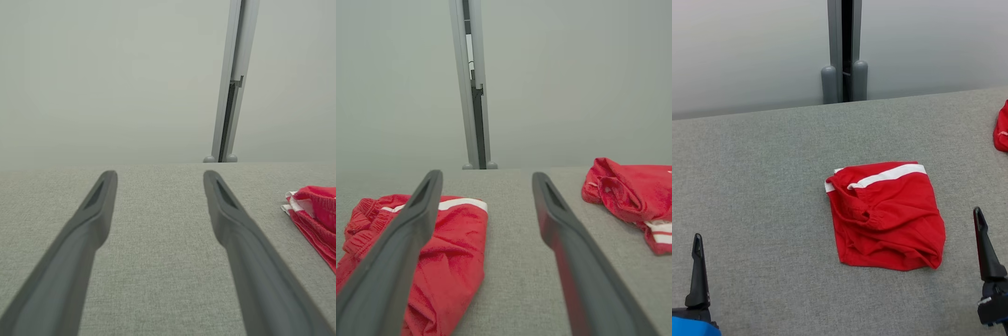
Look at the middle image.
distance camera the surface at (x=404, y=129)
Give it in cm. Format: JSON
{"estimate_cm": 73.8}
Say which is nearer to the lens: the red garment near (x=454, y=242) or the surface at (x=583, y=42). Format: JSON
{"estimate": "red garment near (x=454, y=242)"}
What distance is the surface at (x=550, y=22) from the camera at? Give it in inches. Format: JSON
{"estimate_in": 24.2}
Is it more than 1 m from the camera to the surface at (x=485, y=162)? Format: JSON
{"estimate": false}
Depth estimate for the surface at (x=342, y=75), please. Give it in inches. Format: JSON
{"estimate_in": 26.4}
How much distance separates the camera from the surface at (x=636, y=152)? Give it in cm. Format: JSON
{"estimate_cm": 76.0}
